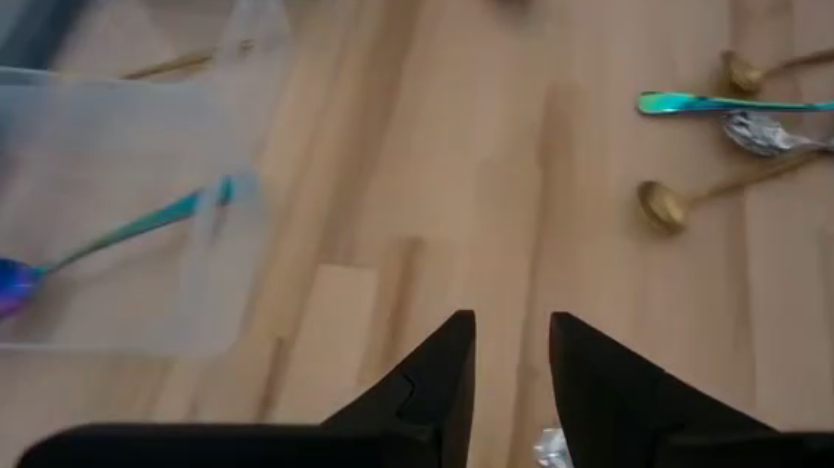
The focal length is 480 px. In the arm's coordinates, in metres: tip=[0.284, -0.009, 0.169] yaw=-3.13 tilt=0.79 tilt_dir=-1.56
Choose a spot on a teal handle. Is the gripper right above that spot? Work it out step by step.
Teal handle: pixel (179, 211)
Where the gripper would land: (496, 423)
Gap right in the image ≈ -0.197 m
Gap up in the image ≈ 0.123 m
Image right, in the arm's axes = (cos(yaw), sin(yaw)) = (cos(-3.13), sin(-3.13)) = (-1.000, -0.012)
Image up, in the arm's axes = (-sin(yaw), cos(yaw)) = (0.012, -1.000)
Move = gap right × image right + gap up × image up = -0.197 × (-1.000, -0.012) + 0.123 × (0.012, -1.000) = (0.198, -0.121) m
Target = tip + move = (0.284, -0.009) + (0.198, -0.121) = (0.482, -0.130) m
Length of the move = √(0.198² + (-0.121)²) = 0.232 m
Lined up (within 0.02 m)? 0.232 ≥ 0.02, so no
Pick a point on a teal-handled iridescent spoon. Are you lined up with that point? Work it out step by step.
Teal-handled iridescent spoon: pixel (24, 275)
Where the gripper would land: (496, 423)
Gap right in the image ≈ -0.271 m
Gap up in the image ≈ 0.077 m
Image right, in the arm's axes = (cos(yaw), sin(yaw)) = (cos(-3.13), sin(-3.13)) = (-1.000, -0.012)
Image up, in the arm's axes = (-sin(yaw), cos(yaw)) = (0.012, -1.000)
Move = gap right × image right + gap up × image up = -0.271 × (-1.000, -0.012) + 0.077 × (0.012, -1.000) = (0.272, -0.074) m
Target = tip + move = (0.284, -0.009) + (0.272, -0.074) = (0.556, -0.083) m
Length of the move = √(0.272² + (-0.074)²) = 0.282 m
Lined up (within 0.02 m)? 0.282 ≥ 0.02, so no
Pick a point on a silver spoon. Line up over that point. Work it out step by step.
Silver spoon: pixel (756, 132)
Where the gripper would land: (496, 423)
Gap right in the image ≈ 0.185 m
Gap up in the image ≈ 0.189 m
Image right, in the arm's axes = (cos(yaw), sin(yaw)) = (cos(-3.13), sin(-3.13)) = (-1.000, -0.012)
Image up, in the arm's axes = (-sin(yaw), cos(yaw)) = (0.012, -1.000)
Move = gap right × image right + gap up × image up = 0.185 × (-1.000, -0.012) + 0.189 × (0.012, -1.000) = (-0.183, -0.191) m
Target = tip + move = (0.284, -0.009) + (-0.183, -0.191) = (0.101, -0.200) m
Length of the move = √((-0.183)² + (-0.191)²) = 0.265 m
Lined up before the move (within 0.02 m)? 0.265 ≥ 0.02, so no
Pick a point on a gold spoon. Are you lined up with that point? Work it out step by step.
Gold spoon: pixel (746, 76)
Where the gripper would land: (496, 423)
Gap right in the image ≈ 0.190 m
Gap up in the image ≈ 0.240 m
Image right, in the arm's axes = (cos(yaw), sin(yaw)) = (cos(-3.13), sin(-3.13)) = (-1.000, -0.012)
Image up, in the arm's axes = (-sin(yaw), cos(yaw)) = (0.012, -1.000)
Move = gap right × image right + gap up × image up = 0.190 × (-1.000, -0.012) + 0.240 × (0.012, -1.000) = (-0.187, -0.242) m
Target = tip + move = (0.284, -0.009) + (-0.187, -0.242) = (0.097, -0.251) m
Length of the move = √((-0.187)² + (-0.242)²) = 0.306 m
Lined up (within 0.02 m)? 0.306 ≥ 0.02, so no
